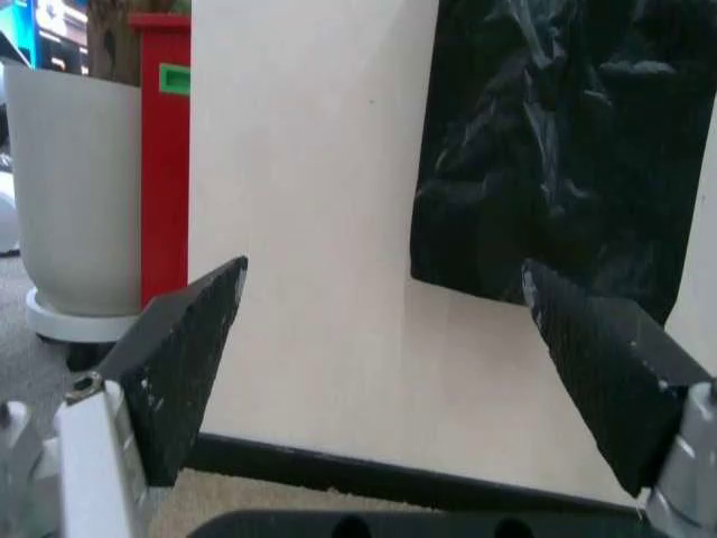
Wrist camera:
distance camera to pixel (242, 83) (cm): 54.0
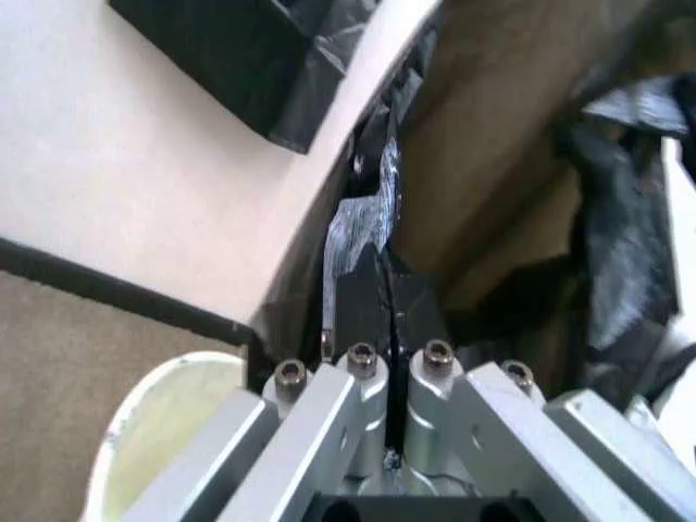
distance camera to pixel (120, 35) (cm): 43.8
